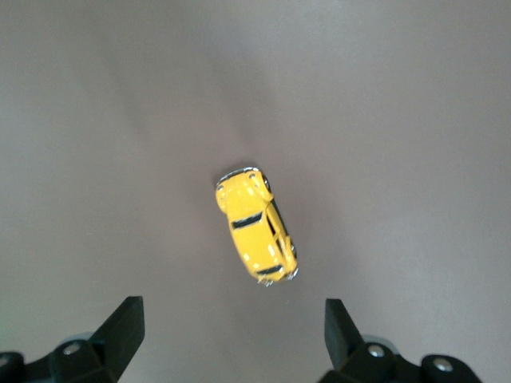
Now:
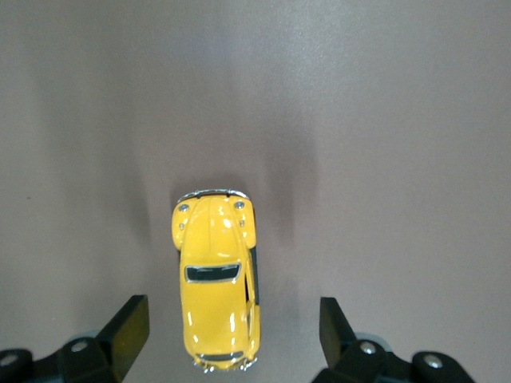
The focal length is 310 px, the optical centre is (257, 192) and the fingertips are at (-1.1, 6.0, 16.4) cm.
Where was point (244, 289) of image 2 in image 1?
[269, 225]
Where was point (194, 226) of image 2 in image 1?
[229, 197]
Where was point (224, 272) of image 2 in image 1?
[254, 218]
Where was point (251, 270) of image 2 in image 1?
[274, 214]
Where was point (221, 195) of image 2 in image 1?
[241, 173]
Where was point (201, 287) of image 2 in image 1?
[242, 231]
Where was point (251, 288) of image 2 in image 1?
[275, 224]
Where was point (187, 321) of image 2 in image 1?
[243, 256]
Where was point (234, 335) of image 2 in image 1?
[275, 257]
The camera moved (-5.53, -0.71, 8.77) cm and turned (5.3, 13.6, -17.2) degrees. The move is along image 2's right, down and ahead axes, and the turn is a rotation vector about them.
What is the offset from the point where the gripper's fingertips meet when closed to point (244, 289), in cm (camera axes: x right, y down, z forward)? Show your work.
In image 1: (269, 225)
Lens distortion: small
With the camera's turn undone = (269, 225) rotated by (-5.3, -13.6, 17.2) degrees = (180, 246)
Parallax in x = 180 − 244 = -64 px
Pixels from centre = 180 − 257 = -77 px
Depth = (focal length × move right − pixels from centre × move ahead) / parallax = (310 × (-5.53) − (-77) × 8.77) / (-64) = (-1714.3 − (-675.29)) / (-64) = -1039.01 / (-64) = 16.2 cm
Right of the camera = (x − centre x) × depth / focal length = (244 − 257) × 16.2 / 310 = -0.7 cm
Down from the camera = (y − centre y) × depth / focal length = (289 − 192) × 16.2 / 310 = 5.1 cm
From the fingertips = (right, down, depth) − fingertips = (-0.7, 5.1, 16.2) − (-1.1, 6.0, 16.4) = (0.4, -0.9, -0.2) cm
Between the fingers? yes
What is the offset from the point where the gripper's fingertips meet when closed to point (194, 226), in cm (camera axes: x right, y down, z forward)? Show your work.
In image 1: (229, 197)
Lens distortion: small
With the camera's turn undone = (229, 197) rotated by (-5.3, -13.6, 17.2) degrees = (148, 206)
Parallax in x = 148 − 194 = -46 px
Pixels from centre = 148 − 257 = -109 px
Depth = (focal length × move right − pixels from centre × move ahead) / parallax = (310 × (-5.53) − (-109) × 8.77) / (-46) = (-1714.3 − (-955.93)) / (-46) = -758.37 / (-46) = 16.5 cm
Right of the camera = (x − centre x) × depth / focal length = (194 − 257) × 16.5 / 310 = -3.4 cm
Down from the camera = (y − centre y) × depth / focal length = (226 − 192) × 16.5 / 310 = 1.8 cm
From the fingertips = (right, down, depth) − fingertips = (-3.4, 1.8, 16.5) − (-1.1, 6.0, 16.4) = (-2.3, -4.2, 0.1) cm
Between the fingers? no
